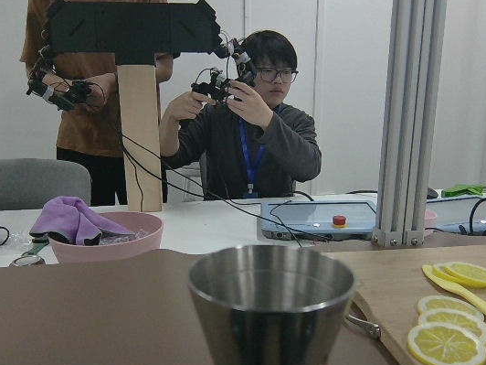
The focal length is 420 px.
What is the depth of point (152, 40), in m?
1.085
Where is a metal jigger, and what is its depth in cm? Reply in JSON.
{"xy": [300, 286], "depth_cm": 16.6}
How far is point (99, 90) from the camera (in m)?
1.417
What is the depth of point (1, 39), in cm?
216.9
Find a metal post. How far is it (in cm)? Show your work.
Pixel: (419, 2)
Opposite edges: (384, 108), (434, 112)
Size in pixels = √((434 − 384)² + (112 − 108)²) = 50 px
Real size ≈ 6.7 cm
Depth = focal length × real size ÷ size in pixels = 420 × 6.7 ÷ 50 = 56.3 cm
